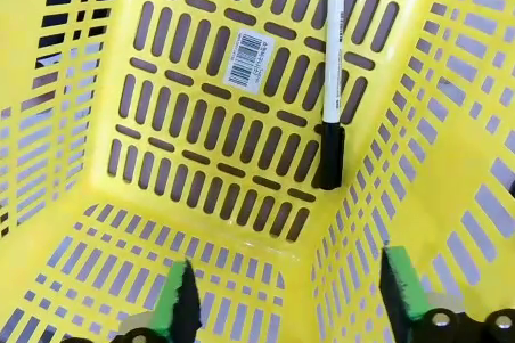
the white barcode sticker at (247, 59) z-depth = 26.8 centimetres
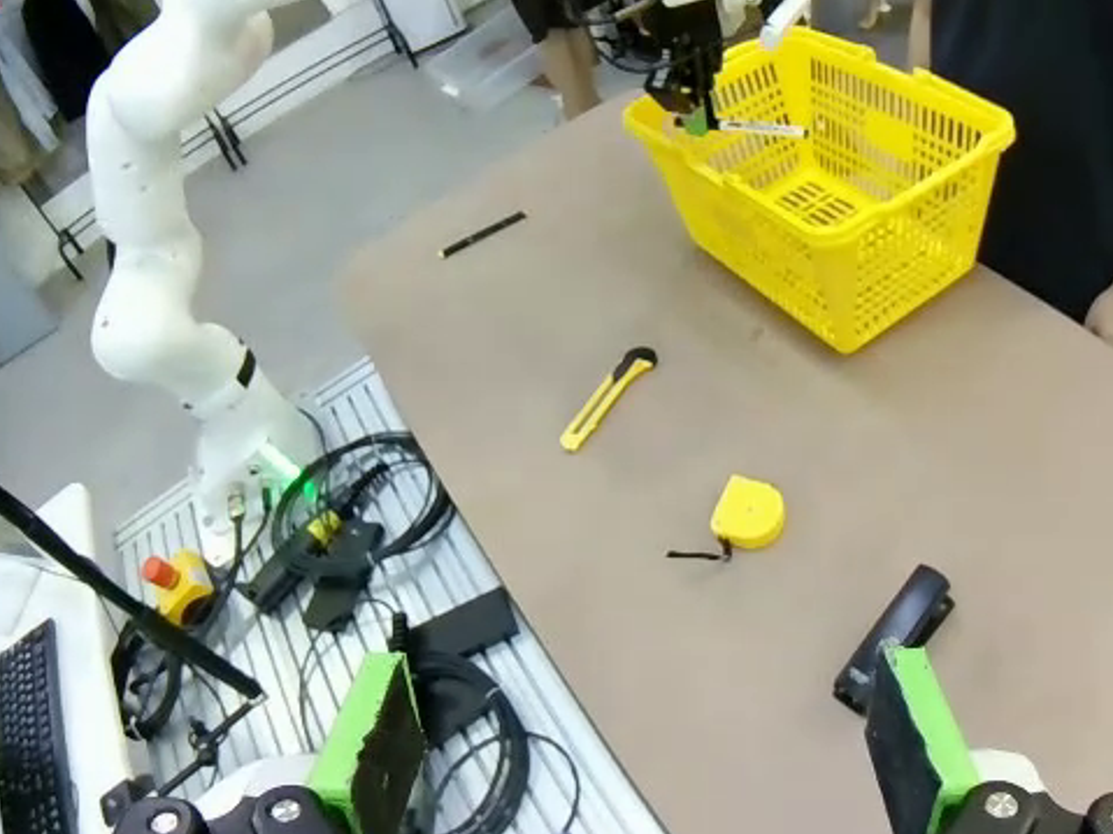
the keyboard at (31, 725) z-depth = 84.7 centimetres
